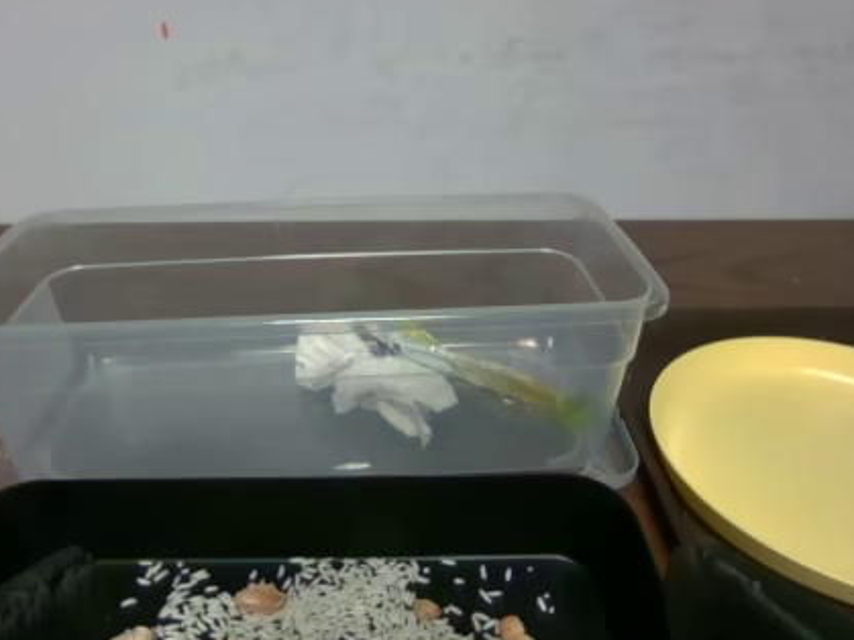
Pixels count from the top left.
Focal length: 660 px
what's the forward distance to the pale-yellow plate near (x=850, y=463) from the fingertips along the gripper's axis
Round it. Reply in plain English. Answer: Around 8 inches to go.
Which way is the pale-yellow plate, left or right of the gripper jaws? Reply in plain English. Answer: Right, no doubt.
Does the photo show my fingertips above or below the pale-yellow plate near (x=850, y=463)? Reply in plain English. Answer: The fingertips appear below the pale-yellow plate near (x=850, y=463) in the photo.
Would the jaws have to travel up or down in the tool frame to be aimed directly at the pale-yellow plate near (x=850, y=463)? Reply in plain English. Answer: It's down in the gripper's frame.
